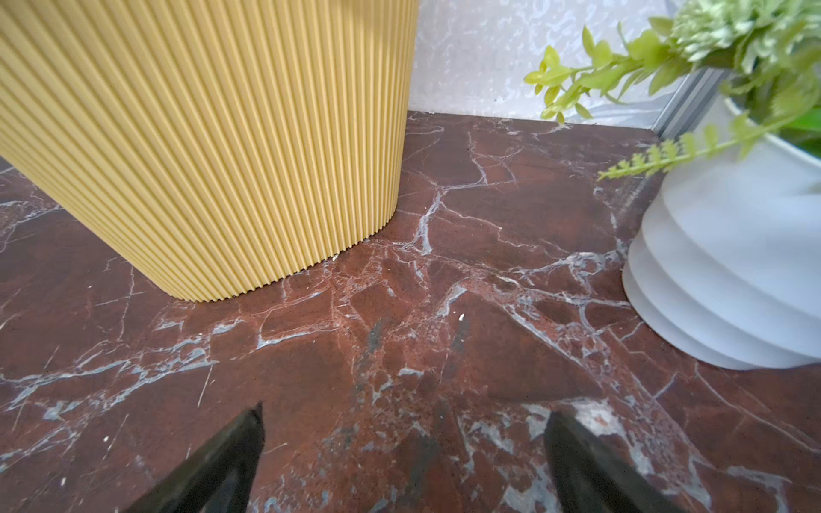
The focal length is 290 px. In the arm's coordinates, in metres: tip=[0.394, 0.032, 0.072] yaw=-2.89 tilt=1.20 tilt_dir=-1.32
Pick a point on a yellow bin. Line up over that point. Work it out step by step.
Yellow bin: pixel (206, 123)
Going straight down, the gripper lands at: (393, 462)
Gap right in the picture ≈ -0.080 m
Gap up in the picture ≈ 0.092 m
Picture right, in the arm's axes = (cos(yaw), sin(yaw)) = (cos(-2.89), sin(-2.89)) = (-0.969, -0.249)
Picture up, in the arm's axes = (-sin(yaw), cos(yaw)) = (0.249, -0.969)
Move = gap right · picture right + gap up · picture up = -0.080 · (-0.969, -0.249) + 0.092 · (0.249, -0.969) = (0.100, -0.069) m
Target = tip + move = (0.394, 0.032) + (0.100, -0.069) = (0.494, -0.037) m
Length of the move = √(0.100² + (-0.069)²) = 0.121 m
Lined up to begin with (within 0.02 m)? 0.121 ≥ 0.02, so no
